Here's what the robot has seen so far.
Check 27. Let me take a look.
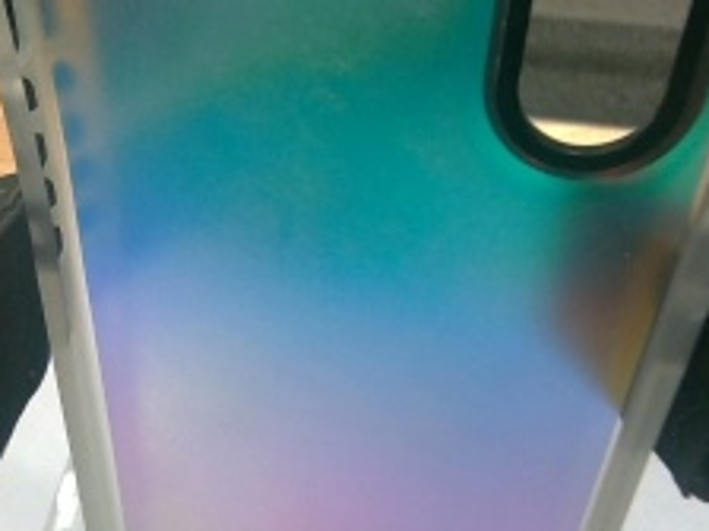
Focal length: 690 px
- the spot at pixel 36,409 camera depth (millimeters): 217
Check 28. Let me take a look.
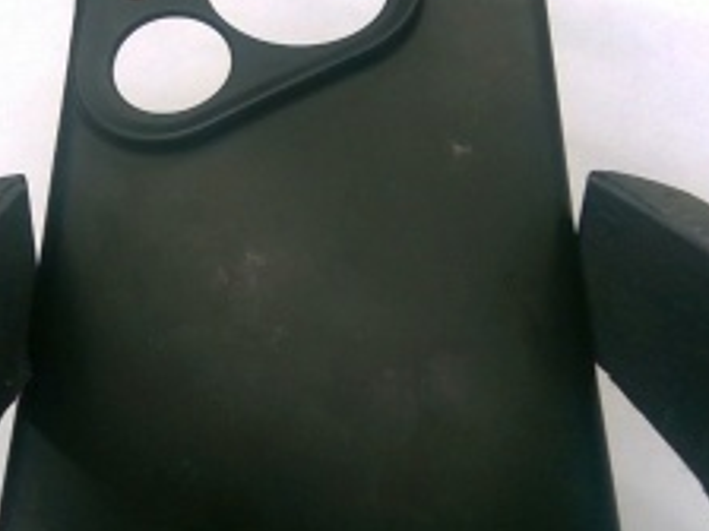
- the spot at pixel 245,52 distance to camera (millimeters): 99
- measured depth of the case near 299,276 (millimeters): 91
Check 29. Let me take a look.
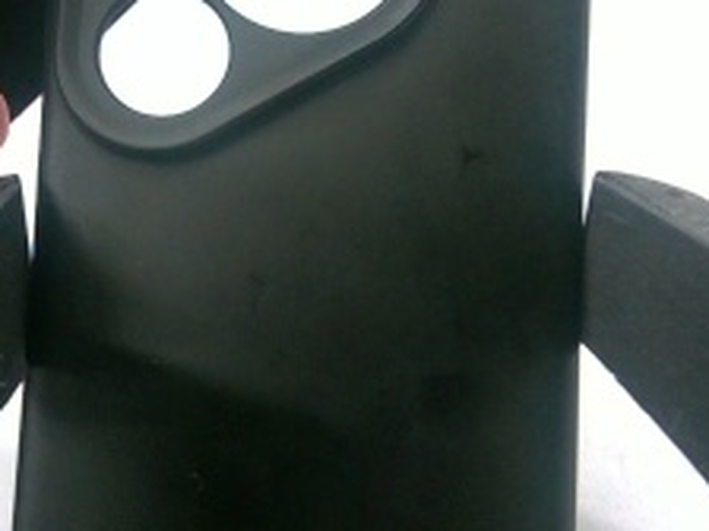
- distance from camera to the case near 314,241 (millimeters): 86
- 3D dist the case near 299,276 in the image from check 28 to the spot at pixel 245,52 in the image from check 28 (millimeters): 35
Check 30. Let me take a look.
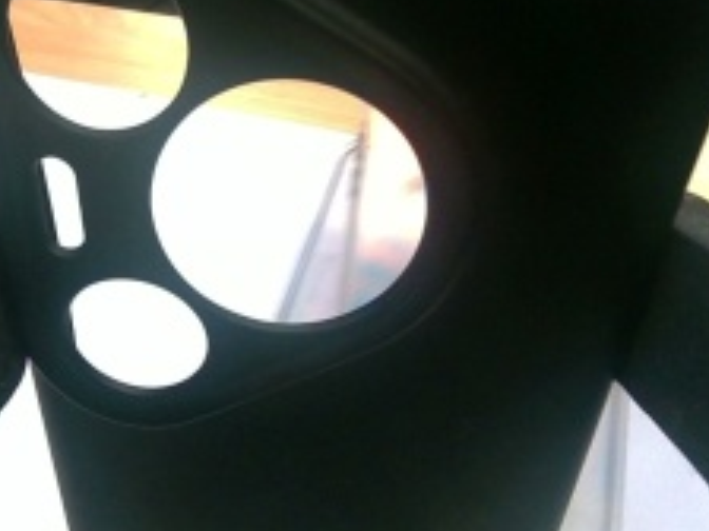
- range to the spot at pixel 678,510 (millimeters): 249
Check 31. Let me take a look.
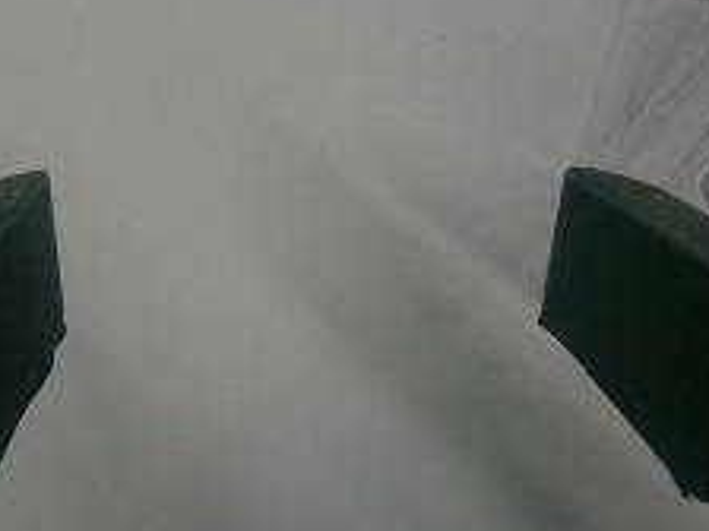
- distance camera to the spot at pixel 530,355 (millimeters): 143
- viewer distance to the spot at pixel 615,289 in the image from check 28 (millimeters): 94
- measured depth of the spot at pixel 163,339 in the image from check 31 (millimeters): 154
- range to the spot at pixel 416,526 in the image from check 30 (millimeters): 101
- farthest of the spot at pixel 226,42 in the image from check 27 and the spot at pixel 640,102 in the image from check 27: spot at pixel 640,102 in the image from check 27
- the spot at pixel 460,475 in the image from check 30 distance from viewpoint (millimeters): 96
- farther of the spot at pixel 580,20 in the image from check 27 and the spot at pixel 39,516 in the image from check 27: spot at pixel 580,20 in the image from check 27
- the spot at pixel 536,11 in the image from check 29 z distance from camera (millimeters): 93
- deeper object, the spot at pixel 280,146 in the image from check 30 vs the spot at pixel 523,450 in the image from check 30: spot at pixel 280,146 in the image from check 30
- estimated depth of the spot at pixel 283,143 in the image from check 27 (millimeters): 64
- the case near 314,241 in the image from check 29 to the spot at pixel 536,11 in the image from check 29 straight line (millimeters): 43
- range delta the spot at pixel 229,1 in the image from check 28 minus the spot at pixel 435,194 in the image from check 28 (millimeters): 128
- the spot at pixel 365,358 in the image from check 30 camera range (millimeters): 87
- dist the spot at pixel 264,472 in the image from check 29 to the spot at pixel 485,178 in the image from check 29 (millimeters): 46
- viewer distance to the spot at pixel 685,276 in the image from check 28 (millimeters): 83
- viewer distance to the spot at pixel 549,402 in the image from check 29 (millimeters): 92
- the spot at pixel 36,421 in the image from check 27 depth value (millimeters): 214
